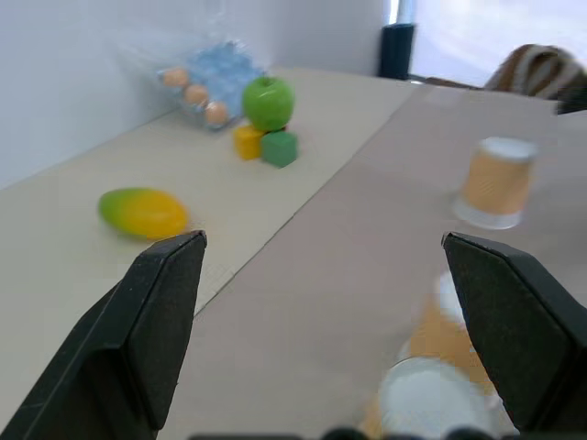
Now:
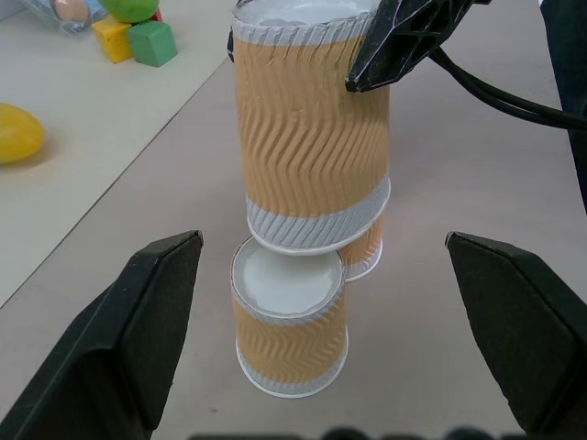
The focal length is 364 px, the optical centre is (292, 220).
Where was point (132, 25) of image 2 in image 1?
[265, 133]
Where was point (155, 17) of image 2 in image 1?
[284, 128]
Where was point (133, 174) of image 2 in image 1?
[257, 266]
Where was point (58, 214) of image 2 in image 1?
hidden
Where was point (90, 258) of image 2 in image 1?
[215, 342]
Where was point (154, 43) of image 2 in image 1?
[282, 149]
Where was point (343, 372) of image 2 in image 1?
out of view
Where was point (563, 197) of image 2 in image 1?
out of view
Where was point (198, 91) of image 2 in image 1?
[317, 195]
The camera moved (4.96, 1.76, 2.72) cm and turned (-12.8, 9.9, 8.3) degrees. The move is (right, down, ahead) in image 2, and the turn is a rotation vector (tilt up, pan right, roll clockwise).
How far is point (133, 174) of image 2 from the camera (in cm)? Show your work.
In image 1: (257, 266)
Lens distortion: small
Corrected for the turn = (257, 266) rotated by (12.8, -9.9, -8.3) degrees = (193, 194)
Disparity in x = 193 - 133 = 60 px
Pixels from centre = 193 - 292 = -99 px
Depth = (focal length × move right - pixels from centre × move ahead) / disparity = (364 × 4.96 - (-99) × 2.72) / 60 = (1805.44 - (-269.28)) / 60 = 2074.72 / 60 = 34.6 cm
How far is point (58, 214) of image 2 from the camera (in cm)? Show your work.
In image 1: hidden, so can't triangulate
Estimated depth ≈ 31.1 cm
